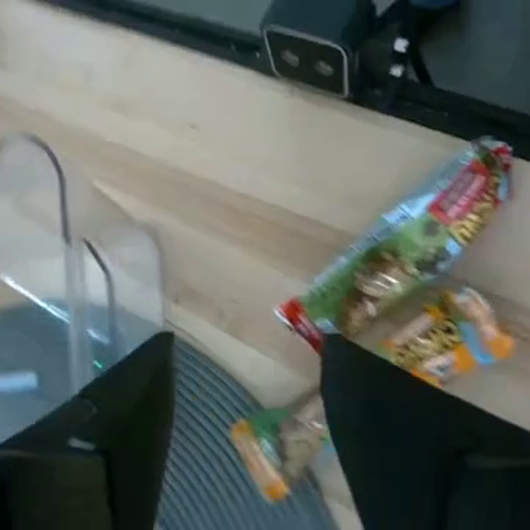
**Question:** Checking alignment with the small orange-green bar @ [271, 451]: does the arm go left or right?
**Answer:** Right

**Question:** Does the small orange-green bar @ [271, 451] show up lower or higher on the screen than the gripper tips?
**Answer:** Lower

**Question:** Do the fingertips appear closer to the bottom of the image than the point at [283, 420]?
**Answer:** No

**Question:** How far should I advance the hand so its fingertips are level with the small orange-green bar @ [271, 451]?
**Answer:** 8.9 cm

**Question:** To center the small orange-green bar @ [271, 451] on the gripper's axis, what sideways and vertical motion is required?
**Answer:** Right 2.2 cm / down 10.5 cm

